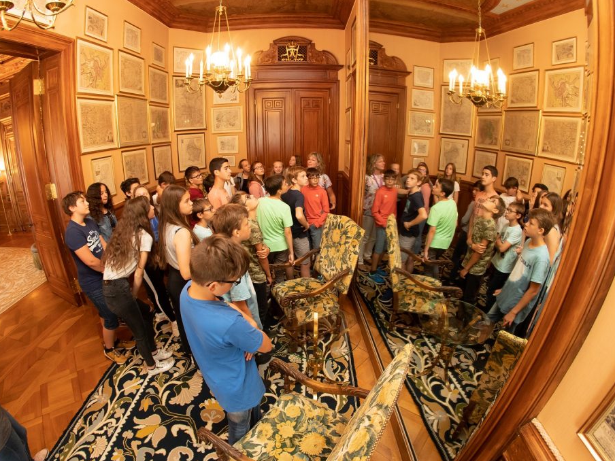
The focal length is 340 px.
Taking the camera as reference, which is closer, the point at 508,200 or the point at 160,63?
the point at 508,200

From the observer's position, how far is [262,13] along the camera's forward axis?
19.3 feet

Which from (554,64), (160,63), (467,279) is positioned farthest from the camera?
(160,63)

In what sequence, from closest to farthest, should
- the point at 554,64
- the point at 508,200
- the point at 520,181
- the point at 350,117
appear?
the point at 554,64 < the point at 520,181 < the point at 508,200 < the point at 350,117

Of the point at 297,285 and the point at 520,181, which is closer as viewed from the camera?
the point at 520,181

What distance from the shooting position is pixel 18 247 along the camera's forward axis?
6780 mm

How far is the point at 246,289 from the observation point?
93.6 inches

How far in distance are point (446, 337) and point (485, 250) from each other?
101cm

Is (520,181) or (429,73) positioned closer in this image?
(520,181)

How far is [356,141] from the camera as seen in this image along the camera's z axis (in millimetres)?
3753

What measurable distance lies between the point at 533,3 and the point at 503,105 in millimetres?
587

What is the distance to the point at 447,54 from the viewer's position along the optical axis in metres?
3.24

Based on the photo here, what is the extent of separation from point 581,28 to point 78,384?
394 centimetres

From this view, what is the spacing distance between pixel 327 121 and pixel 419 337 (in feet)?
15.3

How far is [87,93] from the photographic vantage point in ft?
12.1

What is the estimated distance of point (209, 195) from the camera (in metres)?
3.84

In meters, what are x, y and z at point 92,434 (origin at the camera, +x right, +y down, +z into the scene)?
(-1.53, 1.45, 2.33)

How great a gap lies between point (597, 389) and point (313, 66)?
641 cm

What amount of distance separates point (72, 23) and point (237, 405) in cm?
412

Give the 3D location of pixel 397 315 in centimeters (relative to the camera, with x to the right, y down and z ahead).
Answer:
(97, 92, 368)

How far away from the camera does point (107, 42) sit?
3953mm

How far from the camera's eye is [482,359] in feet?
9.93

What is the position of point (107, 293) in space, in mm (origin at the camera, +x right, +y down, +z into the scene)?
(-1522, 479, 2502)
